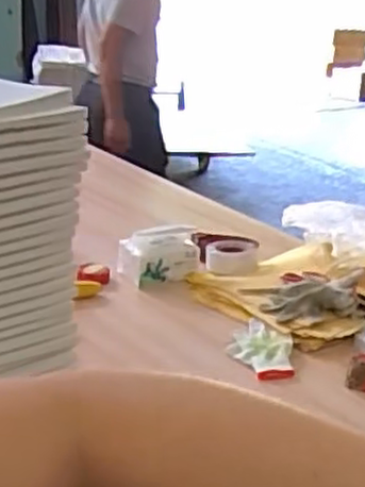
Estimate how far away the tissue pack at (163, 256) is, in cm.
157.0
